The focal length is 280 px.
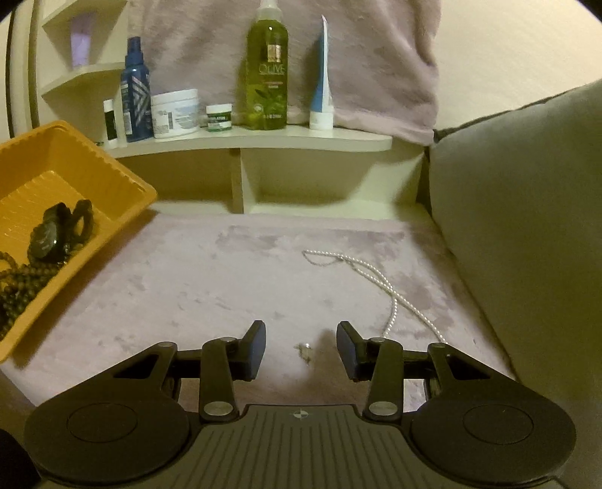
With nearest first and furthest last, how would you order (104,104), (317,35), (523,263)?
(523,263) < (317,35) < (104,104)

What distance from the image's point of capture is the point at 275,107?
0.916 ft

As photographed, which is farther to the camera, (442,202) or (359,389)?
(442,202)

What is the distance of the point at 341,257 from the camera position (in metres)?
0.255

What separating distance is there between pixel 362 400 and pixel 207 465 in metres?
0.124

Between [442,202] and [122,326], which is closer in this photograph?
[122,326]

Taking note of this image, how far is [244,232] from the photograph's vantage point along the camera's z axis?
0.956 ft

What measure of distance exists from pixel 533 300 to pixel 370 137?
8.99 inches

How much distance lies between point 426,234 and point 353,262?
11.0 centimetres

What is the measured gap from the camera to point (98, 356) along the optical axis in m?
0.152

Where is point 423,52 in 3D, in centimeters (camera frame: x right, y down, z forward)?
(15.2, -25.4, 25.1)

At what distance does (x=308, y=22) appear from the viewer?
248 millimetres

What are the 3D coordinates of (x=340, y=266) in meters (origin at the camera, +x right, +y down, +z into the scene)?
(0.037, 0.007, 0.245)

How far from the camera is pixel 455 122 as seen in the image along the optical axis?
0.324 metres

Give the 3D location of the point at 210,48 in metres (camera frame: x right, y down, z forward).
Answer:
(-0.114, -0.270, 0.274)

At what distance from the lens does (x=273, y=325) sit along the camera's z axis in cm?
18.9

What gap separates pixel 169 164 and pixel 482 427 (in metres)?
0.448

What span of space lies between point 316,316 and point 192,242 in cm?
15.5

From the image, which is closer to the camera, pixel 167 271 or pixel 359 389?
pixel 359 389

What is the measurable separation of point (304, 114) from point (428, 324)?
0.275 metres

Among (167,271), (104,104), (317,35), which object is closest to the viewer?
(167,271)

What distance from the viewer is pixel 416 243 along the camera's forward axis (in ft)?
0.916

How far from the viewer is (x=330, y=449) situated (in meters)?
0.044
